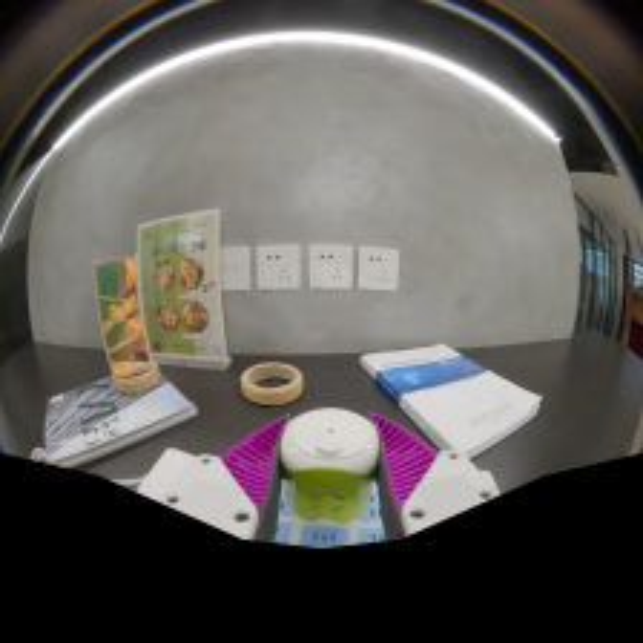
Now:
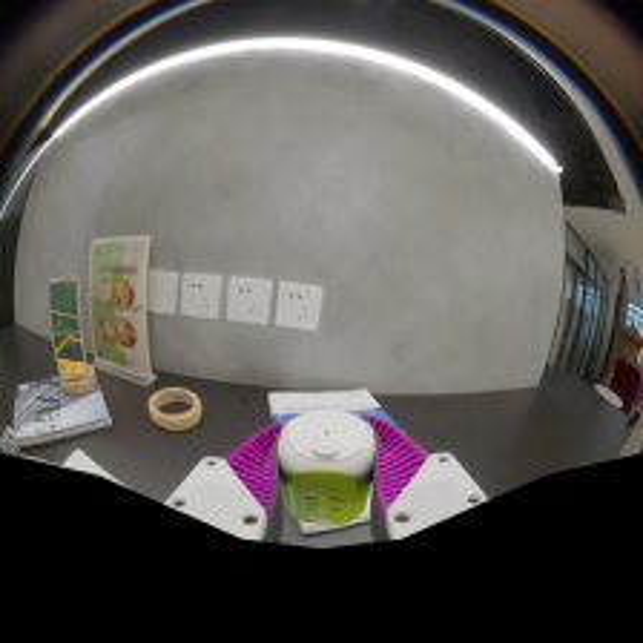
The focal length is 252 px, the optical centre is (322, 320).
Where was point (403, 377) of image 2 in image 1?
[472, 331]
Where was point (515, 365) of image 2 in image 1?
[549, 318]
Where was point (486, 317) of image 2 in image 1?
[525, 275]
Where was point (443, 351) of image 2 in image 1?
[499, 306]
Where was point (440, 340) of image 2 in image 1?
[496, 296]
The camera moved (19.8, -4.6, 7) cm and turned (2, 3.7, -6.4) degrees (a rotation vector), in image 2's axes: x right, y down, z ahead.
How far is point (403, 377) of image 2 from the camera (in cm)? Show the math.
Match in image 1: (472, 331)
Lens distortion: too large to triangulate
Depth ≈ 63.3 cm
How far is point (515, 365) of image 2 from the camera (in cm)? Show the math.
Match in image 1: (549, 318)
Lens distortion: too large to triangulate
Depth ≈ 68.8 cm
